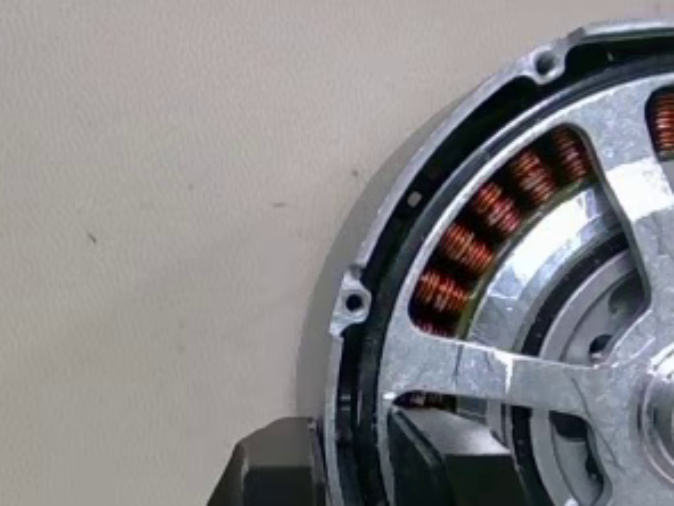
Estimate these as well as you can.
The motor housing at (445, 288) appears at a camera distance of 116 mm.
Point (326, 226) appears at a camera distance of 136 mm.
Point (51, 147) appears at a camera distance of 127 mm.
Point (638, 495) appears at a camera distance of 112 mm.
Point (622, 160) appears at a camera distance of 115 mm.
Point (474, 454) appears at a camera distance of 86 mm.
